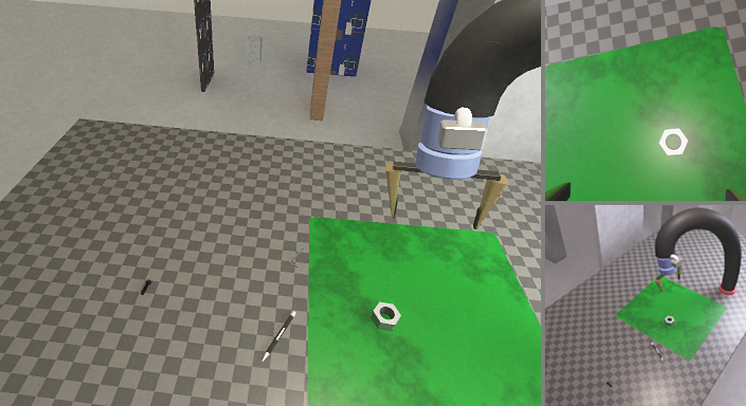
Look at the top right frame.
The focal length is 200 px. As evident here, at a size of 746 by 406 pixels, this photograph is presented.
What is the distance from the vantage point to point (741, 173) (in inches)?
12.07

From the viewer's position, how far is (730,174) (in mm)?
308

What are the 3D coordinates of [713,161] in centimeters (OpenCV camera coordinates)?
(10.7, 9.6, 31.5)

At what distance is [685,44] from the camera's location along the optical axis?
35.9 centimetres

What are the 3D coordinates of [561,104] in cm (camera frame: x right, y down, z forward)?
(-15.4, 0.8, 37.0)

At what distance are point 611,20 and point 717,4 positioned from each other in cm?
19.8

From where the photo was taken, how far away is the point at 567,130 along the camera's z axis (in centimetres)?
35.9

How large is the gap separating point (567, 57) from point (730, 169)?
0.35 metres

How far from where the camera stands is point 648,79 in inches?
14.02

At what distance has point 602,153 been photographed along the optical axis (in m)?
0.34

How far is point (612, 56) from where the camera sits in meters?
0.37

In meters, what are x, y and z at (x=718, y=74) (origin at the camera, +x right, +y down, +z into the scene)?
(0.124, -0.044, 0.340)

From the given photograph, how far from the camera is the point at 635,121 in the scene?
345mm

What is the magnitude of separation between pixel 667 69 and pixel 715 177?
0.631 ft

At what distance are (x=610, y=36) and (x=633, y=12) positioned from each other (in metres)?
0.06

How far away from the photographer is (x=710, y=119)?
0.33m

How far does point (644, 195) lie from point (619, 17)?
32.3cm

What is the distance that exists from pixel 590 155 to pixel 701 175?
0.610ft
